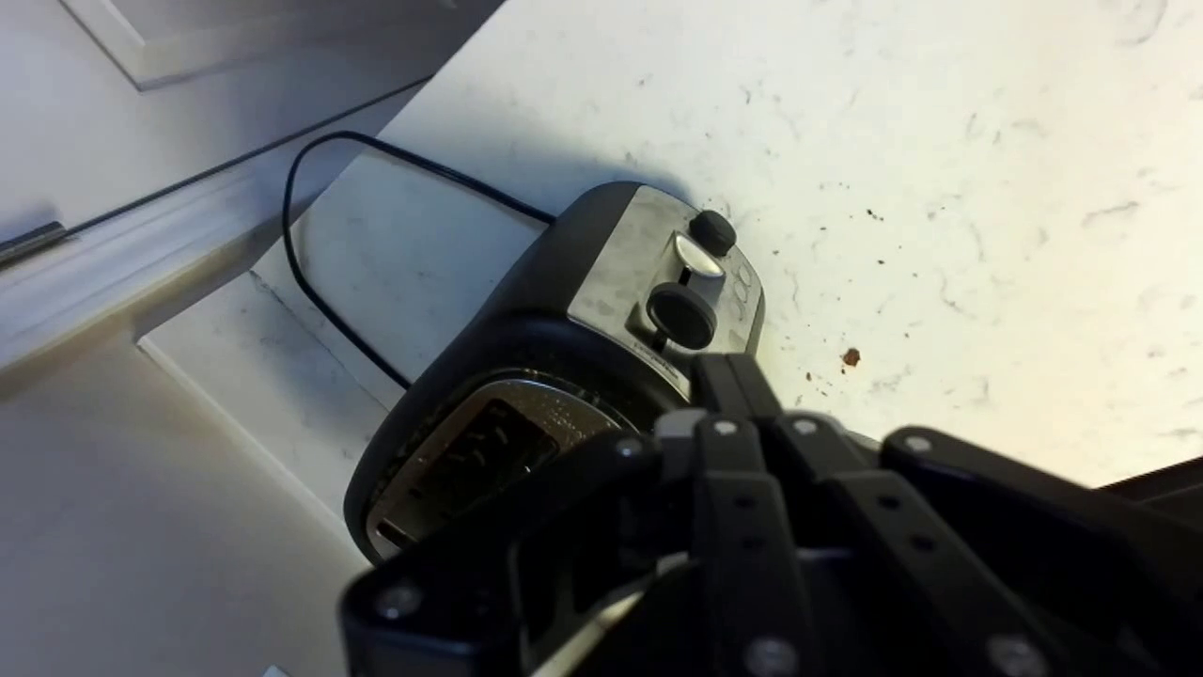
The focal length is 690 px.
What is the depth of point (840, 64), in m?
0.379
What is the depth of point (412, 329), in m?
0.559
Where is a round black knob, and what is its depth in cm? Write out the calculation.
Pixel: (679, 308)
Edges: (648, 296), (714, 333)
Size in the image = √((714 − 648)² + (333 − 296)²) = 76 px
Physical size ≈ 3.5 cm
Distance from the camera = focal length × physical size / size in the image = 690 × 3.5 / 76 = 31.8 cm
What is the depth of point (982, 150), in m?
0.382
